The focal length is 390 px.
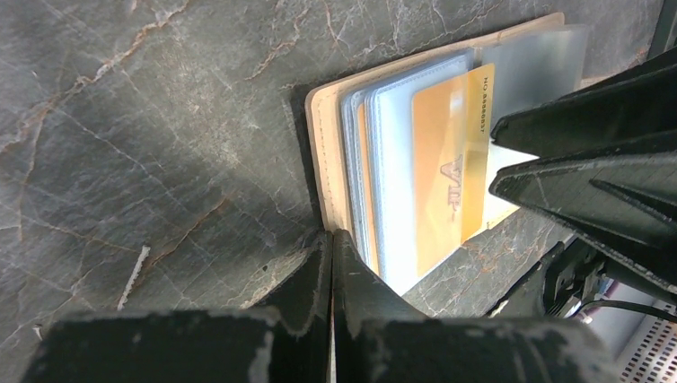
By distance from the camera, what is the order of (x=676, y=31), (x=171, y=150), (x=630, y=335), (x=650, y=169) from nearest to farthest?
1. (x=171, y=150)
2. (x=650, y=169)
3. (x=676, y=31)
4. (x=630, y=335)

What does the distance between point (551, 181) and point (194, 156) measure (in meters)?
0.13

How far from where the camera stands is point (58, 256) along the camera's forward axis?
0.10 metres

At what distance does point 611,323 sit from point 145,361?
0.64 metres

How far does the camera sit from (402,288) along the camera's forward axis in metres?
0.17

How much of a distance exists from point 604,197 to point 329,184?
0.335ft

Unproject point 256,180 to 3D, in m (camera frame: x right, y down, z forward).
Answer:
(-0.027, -0.003, 0.126)

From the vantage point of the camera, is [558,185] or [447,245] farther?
[447,245]

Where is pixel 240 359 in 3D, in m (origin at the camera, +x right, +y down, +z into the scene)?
(-0.008, 0.014, 0.031)

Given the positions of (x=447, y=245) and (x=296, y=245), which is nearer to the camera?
(x=296, y=245)

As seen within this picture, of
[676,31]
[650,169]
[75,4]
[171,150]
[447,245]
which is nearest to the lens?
[75,4]

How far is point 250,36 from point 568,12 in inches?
7.26

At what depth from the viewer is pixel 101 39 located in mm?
89

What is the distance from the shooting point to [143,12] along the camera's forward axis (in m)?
0.09

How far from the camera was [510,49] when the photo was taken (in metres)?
0.17

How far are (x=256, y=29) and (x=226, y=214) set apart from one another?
0.186 feet

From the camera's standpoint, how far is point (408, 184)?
0.497ft

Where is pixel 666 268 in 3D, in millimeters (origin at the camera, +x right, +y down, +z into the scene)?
(123, 29, 144)

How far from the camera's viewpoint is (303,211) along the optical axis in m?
0.14

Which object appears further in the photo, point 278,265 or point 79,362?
point 278,265

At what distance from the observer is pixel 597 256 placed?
34.1 cm

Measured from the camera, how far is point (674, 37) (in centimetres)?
28.8

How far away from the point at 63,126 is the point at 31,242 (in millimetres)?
30
